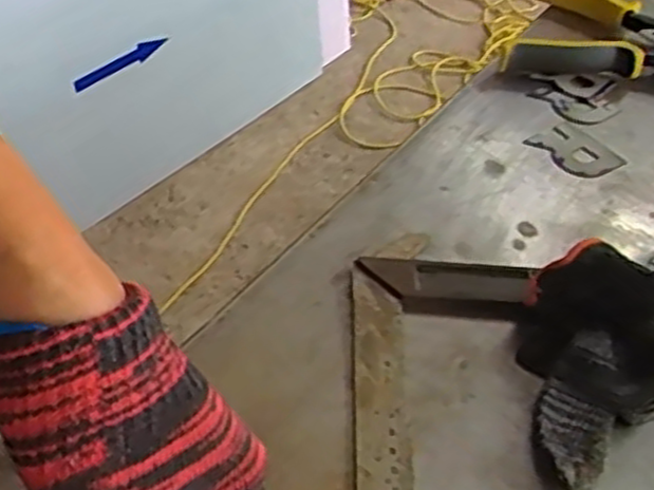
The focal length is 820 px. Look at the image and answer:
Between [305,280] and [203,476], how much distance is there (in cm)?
20.6

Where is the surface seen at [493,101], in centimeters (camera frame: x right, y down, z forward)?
(12.4, -10.7, 61.7)

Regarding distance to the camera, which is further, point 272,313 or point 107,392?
point 272,313

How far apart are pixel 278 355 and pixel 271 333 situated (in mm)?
17

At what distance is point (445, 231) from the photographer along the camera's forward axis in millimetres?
500

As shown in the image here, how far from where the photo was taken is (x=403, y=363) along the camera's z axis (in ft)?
1.367

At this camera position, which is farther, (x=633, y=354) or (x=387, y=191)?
(x=387, y=191)

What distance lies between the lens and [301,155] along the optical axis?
1.773m

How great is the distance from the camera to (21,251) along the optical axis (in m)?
0.243

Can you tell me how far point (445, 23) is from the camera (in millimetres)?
2445

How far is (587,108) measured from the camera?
0.624 metres

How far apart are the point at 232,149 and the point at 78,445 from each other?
1488 mm

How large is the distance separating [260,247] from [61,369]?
1.285m

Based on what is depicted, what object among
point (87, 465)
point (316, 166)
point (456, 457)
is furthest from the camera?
point (316, 166)

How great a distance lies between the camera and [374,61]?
2.125 meters

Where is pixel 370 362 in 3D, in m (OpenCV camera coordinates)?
(0.022, 0.060, 0.416)

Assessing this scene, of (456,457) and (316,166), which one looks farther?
(316,166)

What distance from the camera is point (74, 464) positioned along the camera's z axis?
0.784 feet

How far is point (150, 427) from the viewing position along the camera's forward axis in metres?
0.249

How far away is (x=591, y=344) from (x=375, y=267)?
0.119 metres

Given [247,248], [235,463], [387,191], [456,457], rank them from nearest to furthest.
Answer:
[235,463] → [456,457] → [387,191] → [247,248]

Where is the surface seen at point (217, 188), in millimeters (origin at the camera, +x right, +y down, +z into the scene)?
(-216, -111, 1603)

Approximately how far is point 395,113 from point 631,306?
1.622 m
